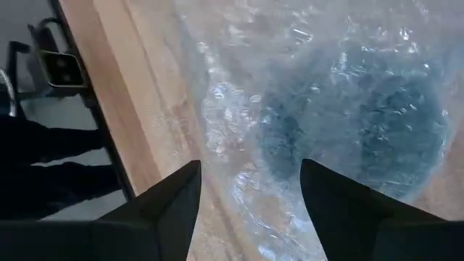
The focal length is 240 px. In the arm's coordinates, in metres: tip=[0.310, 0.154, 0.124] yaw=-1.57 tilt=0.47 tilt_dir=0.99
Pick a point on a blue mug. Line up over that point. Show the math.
Blue mug: at (399, 130)
Going straight down, the gripper lands at: (293, 138)
Error right in the image ≈ 0.085 m
Error up in the image ≈ 0.011 m
Image right, in the arm's axes = (cos(yaw), sin(yaw)) = (cos(-1.57), sin(-1.57)) = (0.001, -1.000)
Image up, in the arm's axes = (-sin(yaw), cos(yaw)) = (1.000, 0.001)
Move = error right × image right + error up × image up = 0.085 × (0.001, -1.000) + 0.011 × (1.000, 0.001) = (0.011, -0.085) m
New position = tip + move = (0.310, 0.154) + (0.011, -0.085) = (0.321, 0.069) m
Length of the move = √(0.011² + (-0.085)²) = 0.086 m
Lined up to begin with (within 0.02 m)? 0.086 ≥ 0.02, so no
